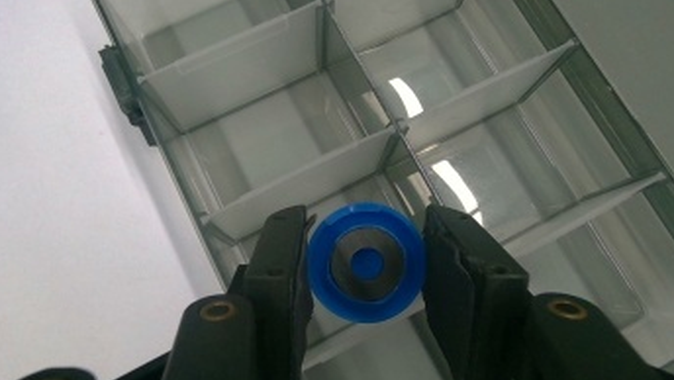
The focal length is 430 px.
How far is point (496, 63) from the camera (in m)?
0.18
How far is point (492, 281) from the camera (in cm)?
6.8
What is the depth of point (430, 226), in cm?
9.1
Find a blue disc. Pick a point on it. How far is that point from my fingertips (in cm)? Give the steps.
Where the fingertips would meet: at (362, 238), depth ≈ 11.2 cm
Blue disc: at (361, 218), depth ≈ 9.0 cm
Forward = object depth - fingertip depth = 9.0 - 11.2 = -2.2 cm
Right of the fingertips ≈ -0.2 cm
Down from the fingertips ≈ -0.5 cm
Straight-line distance = √(forward² + right² + down²) = √((-2.2)² + (-0.2)² + (-0.5)²) = 2.3 cm
